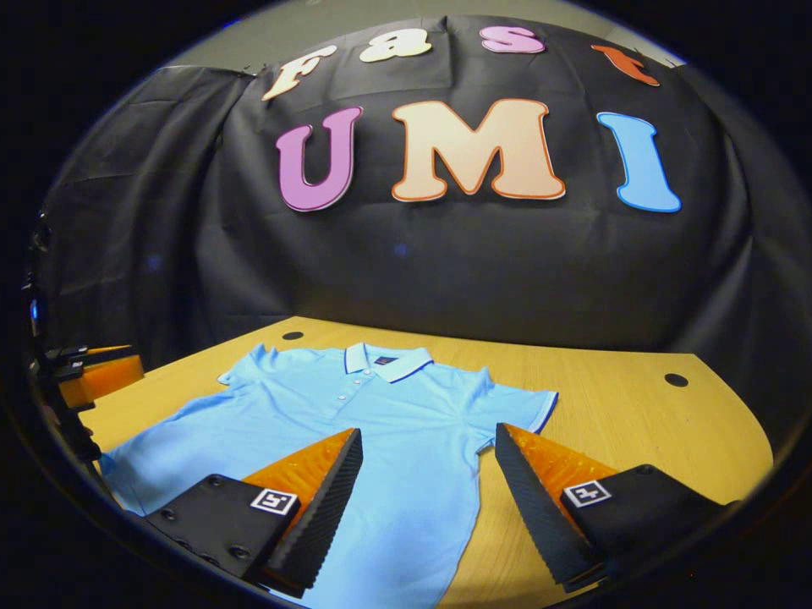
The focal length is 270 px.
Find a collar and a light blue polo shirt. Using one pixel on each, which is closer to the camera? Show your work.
Collar: pixel (414, 358), depth: about 50.7 cm
Light blue polo shirt: pixel (425, 407), depth: about 35.1 cm
Comparison: 35.1 < 50.7
Answer: light blue polo shirt
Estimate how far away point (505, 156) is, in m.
0.463
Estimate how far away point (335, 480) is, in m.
0.088
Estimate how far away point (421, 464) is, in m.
0.242
